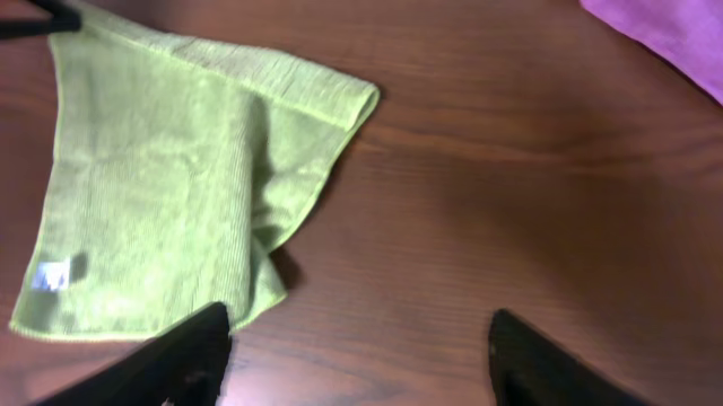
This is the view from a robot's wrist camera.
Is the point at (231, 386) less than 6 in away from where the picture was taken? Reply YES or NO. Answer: NO
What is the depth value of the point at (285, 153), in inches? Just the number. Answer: 12.0
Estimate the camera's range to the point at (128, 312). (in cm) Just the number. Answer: 28.1
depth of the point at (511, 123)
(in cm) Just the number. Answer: 31.1
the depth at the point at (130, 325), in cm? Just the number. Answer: 28.0
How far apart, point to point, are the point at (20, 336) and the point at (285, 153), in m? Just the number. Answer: 0.251
